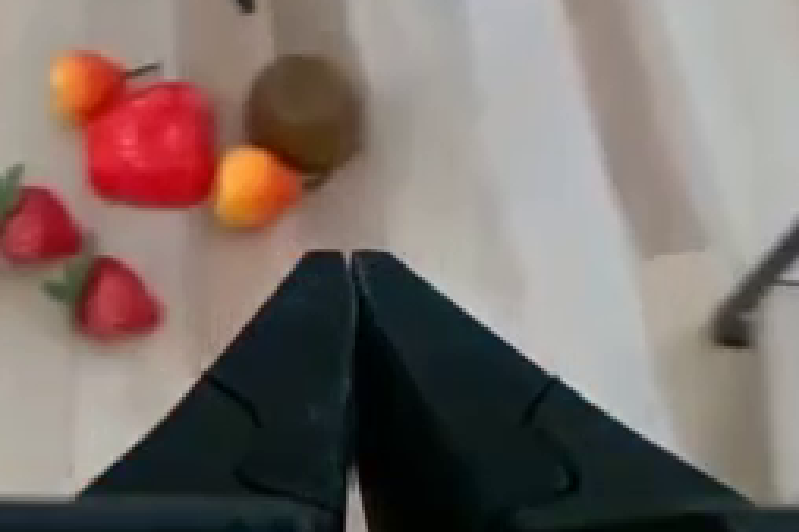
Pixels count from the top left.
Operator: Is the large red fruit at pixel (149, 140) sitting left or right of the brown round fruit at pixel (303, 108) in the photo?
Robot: left
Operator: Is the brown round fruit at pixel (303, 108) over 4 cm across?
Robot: yes
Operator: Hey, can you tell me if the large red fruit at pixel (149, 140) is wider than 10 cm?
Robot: no
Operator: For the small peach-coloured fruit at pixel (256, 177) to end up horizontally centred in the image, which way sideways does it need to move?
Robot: right
